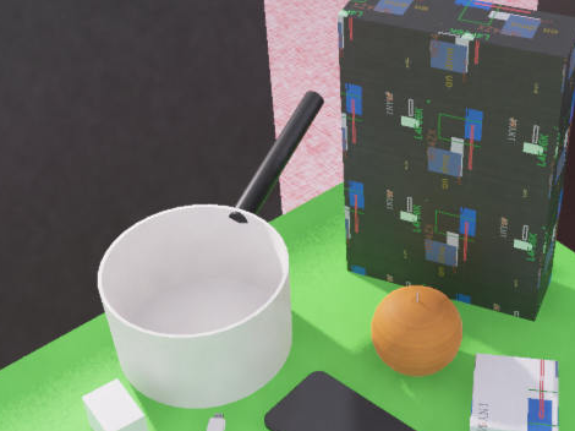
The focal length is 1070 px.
I'd like the distance from the camera to the block at pixel column 116, row 420. Roughly is fine.
Answer: 36 in
I'd like the distance from the camera to the plug at pixel column 215, row 430. Roughly is fine.
Answer: 37 in
I'd like the distance from the camera to the box at pixel column 514, row 404. Roughly is fine.
Answer: 36 in
I'd like the distance from the camera to pixel column 160, row 334. Roughly is fine.
Answer: 35 in
